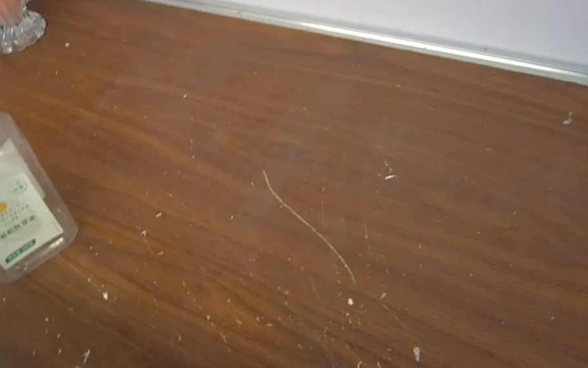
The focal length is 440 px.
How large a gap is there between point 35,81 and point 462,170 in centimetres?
54.9

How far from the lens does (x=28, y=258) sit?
1.231ft

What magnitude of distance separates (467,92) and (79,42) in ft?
1.76

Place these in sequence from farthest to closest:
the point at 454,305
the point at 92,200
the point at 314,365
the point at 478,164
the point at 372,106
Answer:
the point at 372,106, the point at 478,164, the point at 92,200, the point at 454,305, the point at 314,365

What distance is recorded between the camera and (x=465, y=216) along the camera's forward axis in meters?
0.46

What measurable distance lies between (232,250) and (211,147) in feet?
0.42

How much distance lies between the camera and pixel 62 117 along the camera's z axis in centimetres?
51.4

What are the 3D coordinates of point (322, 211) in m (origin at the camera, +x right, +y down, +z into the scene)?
(0.023, 0.023, 0.452)

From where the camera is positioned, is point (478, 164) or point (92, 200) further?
point (478, 164)

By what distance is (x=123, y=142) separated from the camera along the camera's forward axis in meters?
0.49

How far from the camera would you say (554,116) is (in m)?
0.55

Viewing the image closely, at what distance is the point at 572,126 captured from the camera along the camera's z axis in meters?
0.54

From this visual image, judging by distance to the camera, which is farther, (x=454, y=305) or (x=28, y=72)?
(x=28, y=72)

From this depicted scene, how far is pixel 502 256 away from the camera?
43.6 cm

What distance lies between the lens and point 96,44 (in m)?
0.61

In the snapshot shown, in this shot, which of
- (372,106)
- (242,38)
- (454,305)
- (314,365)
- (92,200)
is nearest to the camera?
(314,365)

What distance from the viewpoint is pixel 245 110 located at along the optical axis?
1.754ft

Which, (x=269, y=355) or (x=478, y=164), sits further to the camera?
(x=478, y=164)

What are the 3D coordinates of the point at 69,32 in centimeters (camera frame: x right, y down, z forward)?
(-35.9, -22.7, 63.0)

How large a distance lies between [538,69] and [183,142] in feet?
1.38

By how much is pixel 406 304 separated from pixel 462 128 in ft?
0.73

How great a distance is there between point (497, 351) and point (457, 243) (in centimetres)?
8.9

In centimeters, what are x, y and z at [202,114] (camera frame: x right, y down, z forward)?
(-11.4, -8.1, 52.7)
